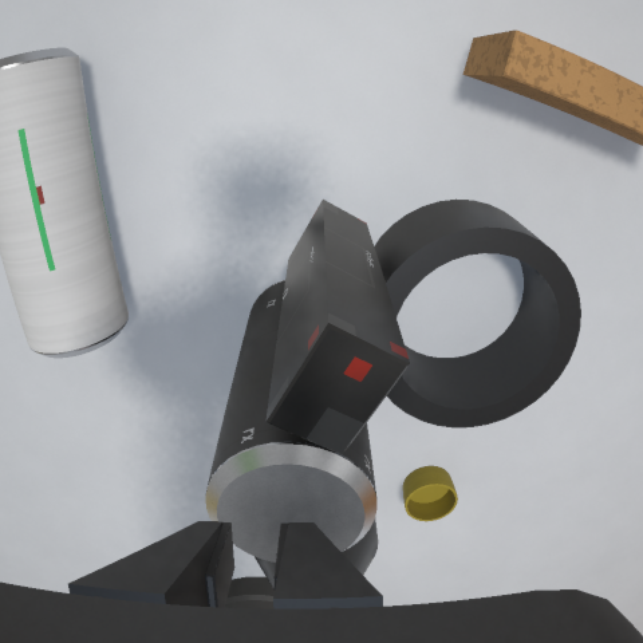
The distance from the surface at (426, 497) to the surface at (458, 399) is 0.108 m.
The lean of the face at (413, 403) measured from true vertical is 90 degrees.
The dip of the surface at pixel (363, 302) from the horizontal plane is 90 degrees.
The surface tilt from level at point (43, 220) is 24 degrees.
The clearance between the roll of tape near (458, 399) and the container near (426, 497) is 0.065 m.
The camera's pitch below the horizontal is 64 degrees.
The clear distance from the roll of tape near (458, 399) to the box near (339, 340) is 0.009 m.
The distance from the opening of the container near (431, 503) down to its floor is 0.015 m.
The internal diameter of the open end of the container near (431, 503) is 0.030 m.
